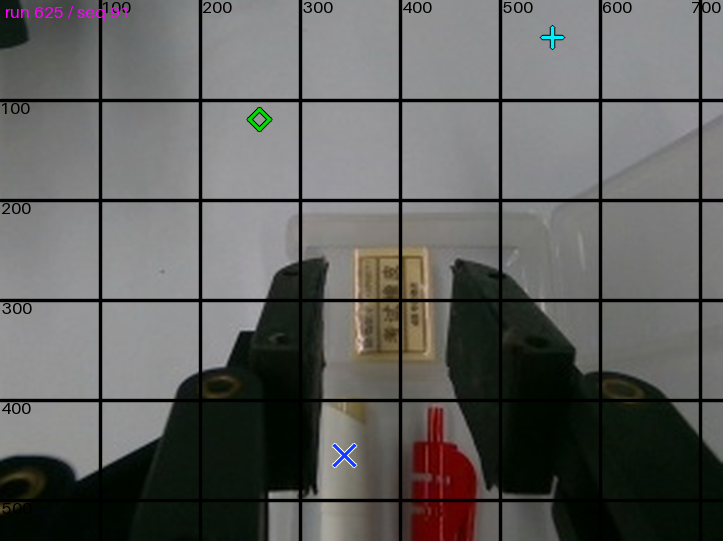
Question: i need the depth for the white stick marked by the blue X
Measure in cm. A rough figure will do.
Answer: 14 cm

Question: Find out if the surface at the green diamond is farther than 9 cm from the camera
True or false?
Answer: true

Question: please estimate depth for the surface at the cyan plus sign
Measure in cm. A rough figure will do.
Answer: 19 cm

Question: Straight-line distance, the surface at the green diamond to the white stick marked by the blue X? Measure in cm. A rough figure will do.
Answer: 12 cm

